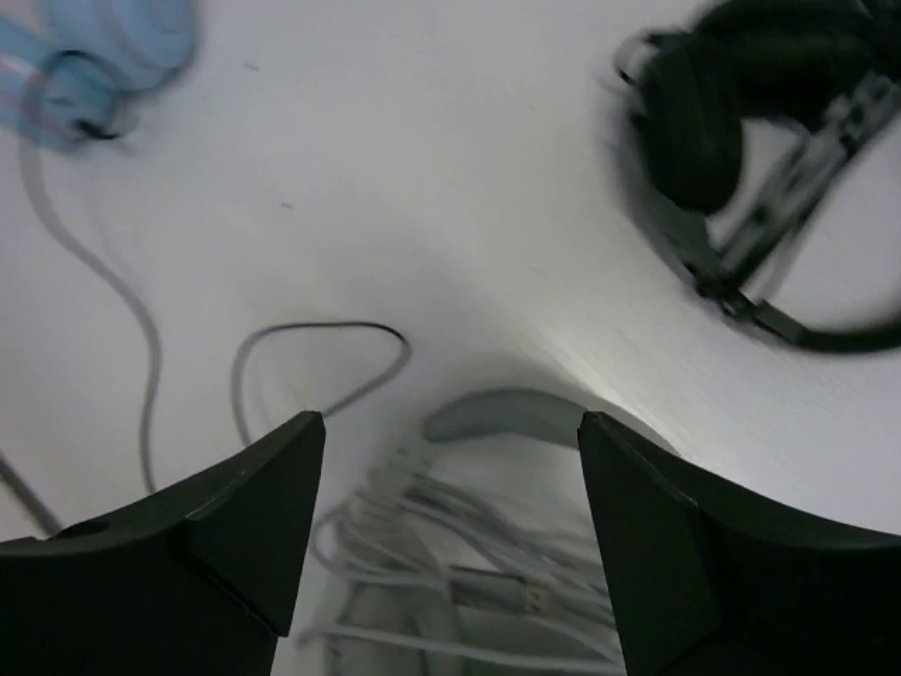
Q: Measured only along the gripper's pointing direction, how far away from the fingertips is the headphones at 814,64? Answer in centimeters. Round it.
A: 19
